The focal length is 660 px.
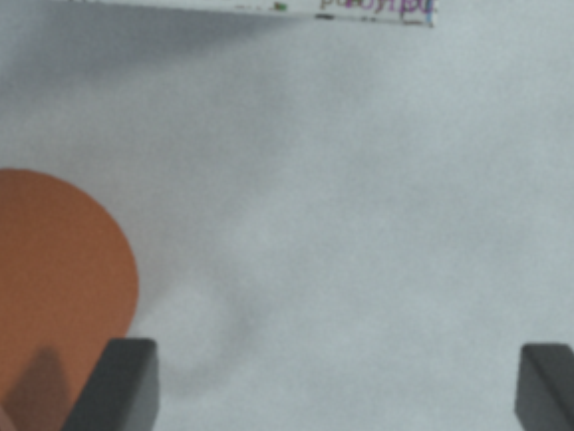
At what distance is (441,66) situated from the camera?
0.193m

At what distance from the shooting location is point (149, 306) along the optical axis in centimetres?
22.2

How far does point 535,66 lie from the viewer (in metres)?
0.193

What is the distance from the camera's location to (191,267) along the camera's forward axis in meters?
0.217

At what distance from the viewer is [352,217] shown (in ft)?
0.690

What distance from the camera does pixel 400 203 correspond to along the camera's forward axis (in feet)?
0.684

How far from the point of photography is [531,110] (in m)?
0.197

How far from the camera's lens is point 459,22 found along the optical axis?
0.188 m
